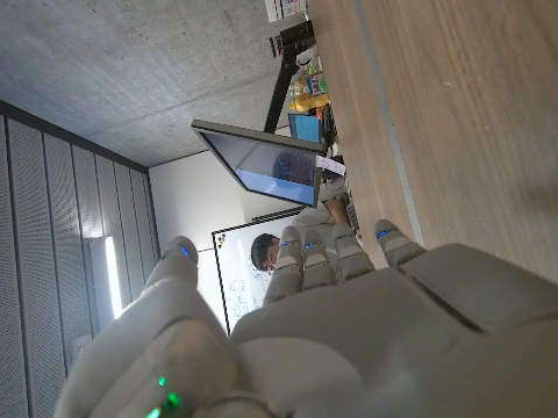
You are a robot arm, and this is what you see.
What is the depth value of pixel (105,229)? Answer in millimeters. Estimated at 1726 millimeters.
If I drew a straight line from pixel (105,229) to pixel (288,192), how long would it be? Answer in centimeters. About 145.0 centimeters apart.
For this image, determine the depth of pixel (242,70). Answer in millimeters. Looks like 1594 millimeters.
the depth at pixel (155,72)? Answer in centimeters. Estimated at 140.4 centimeters.
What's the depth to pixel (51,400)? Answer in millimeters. That's 1121 millimeters.
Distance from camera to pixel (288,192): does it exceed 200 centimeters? No
